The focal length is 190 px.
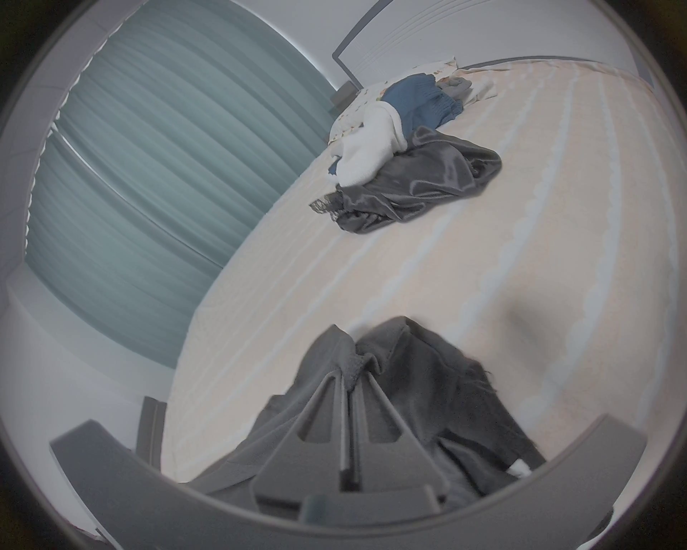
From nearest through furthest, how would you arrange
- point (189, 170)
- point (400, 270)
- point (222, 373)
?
point (400, 270)
point (222, 373)
point (189, 170)

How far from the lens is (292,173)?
130.3 centimetres

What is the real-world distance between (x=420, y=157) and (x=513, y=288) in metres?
0.181

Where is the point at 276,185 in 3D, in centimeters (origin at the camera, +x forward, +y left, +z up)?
(129.9, 51.1, 69.1)

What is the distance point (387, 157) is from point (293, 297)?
26.3 cm

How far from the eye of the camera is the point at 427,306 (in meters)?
0.149

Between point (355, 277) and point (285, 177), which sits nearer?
point (355, 277)

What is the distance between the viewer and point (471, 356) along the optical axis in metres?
0.106

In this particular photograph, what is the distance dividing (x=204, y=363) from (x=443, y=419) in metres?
0.628

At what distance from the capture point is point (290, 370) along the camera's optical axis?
0.696ft

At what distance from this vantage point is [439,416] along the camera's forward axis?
9.1 cm

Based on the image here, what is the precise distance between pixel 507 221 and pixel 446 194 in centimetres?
7.4

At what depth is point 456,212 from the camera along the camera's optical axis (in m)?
0.176

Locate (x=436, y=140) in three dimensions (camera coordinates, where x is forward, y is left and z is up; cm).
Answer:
(18.2, -11.5, 16.5)

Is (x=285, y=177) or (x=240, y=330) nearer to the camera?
(x=240, y=330)

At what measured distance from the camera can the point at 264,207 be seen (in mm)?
1338

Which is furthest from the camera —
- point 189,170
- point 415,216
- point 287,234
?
point 189,170

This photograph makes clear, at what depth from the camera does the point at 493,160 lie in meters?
0.162

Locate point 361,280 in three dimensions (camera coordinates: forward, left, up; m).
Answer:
(0.219, -0.021, -0.006)

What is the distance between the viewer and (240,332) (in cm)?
37.6

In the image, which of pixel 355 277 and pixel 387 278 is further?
pixel 355 277

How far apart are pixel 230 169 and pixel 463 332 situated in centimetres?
157.8

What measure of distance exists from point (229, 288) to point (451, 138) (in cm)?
80.0
